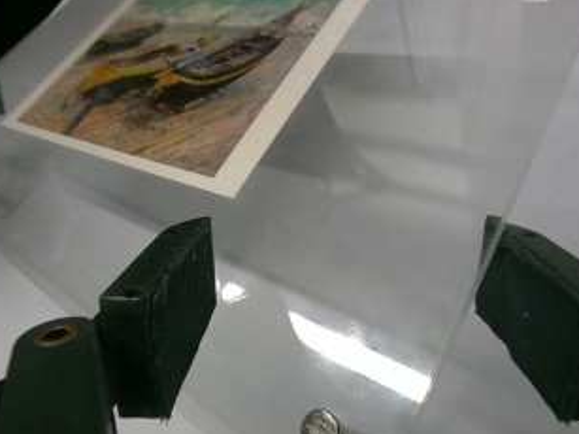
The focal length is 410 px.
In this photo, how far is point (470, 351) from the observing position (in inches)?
5.13

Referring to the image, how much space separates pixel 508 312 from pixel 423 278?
65 mm

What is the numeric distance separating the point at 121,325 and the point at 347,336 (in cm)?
10.1

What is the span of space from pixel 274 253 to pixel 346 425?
77 mm

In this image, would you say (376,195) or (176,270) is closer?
(176,270)

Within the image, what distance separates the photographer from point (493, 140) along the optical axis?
6.37 inches

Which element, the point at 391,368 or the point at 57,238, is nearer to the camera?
the point at 391,368

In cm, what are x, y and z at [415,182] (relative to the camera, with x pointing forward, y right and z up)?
(16.9, 5.3, 1.5)

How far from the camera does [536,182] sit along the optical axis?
146mm

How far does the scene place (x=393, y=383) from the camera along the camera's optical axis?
13.7 centimetres

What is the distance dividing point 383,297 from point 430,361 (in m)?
0.03

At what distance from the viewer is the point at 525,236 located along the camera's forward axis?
8.6 cm

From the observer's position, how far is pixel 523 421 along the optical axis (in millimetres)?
115

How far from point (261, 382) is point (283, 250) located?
2.21 inches

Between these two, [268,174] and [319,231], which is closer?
[319,231]

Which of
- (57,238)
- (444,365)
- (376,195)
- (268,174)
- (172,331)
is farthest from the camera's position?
(57,238)

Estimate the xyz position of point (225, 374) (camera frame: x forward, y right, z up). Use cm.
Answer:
(16.9, -2.6, -6.4)

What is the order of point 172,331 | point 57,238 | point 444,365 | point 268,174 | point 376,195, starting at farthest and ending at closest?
point 57,238 > point 268,174 > point 376,195 > point 444,365 > point 172,331

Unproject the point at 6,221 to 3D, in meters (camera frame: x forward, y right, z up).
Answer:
(0.318, -0.211, -0.004)

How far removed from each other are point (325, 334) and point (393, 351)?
2.7 centimetres

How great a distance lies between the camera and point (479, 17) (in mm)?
196

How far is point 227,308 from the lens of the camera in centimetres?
18.5

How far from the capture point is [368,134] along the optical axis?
0.635 ft
